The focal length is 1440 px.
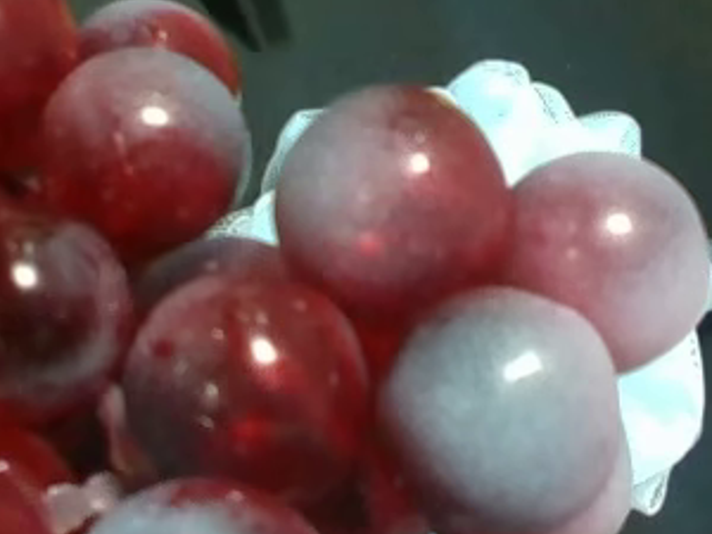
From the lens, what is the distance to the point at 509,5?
490 mm

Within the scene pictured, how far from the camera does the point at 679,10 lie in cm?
50.8

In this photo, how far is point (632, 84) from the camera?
19.64 inches

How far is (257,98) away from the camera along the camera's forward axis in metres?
0.461

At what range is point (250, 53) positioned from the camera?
1.509 feet

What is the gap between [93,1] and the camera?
44.9 centimetres

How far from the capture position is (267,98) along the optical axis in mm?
461

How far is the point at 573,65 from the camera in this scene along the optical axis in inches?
19.43

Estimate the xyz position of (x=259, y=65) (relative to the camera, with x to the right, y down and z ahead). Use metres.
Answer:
(-0.031, -0.065, 0.462)

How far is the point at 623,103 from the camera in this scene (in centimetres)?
49.7

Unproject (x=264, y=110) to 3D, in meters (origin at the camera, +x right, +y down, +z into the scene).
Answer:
(-0.029, -0.050, 0.460)
